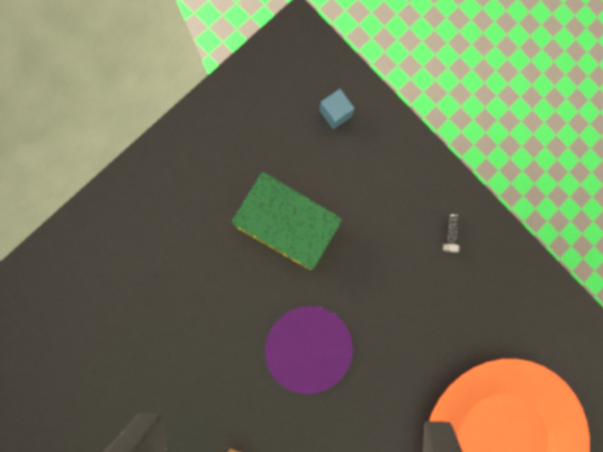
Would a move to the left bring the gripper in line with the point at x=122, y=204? yes
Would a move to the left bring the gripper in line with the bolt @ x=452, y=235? no
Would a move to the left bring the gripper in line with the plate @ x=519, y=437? no
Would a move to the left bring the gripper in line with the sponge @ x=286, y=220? yes
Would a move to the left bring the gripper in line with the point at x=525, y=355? no
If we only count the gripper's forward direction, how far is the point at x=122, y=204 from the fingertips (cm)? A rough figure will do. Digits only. 30
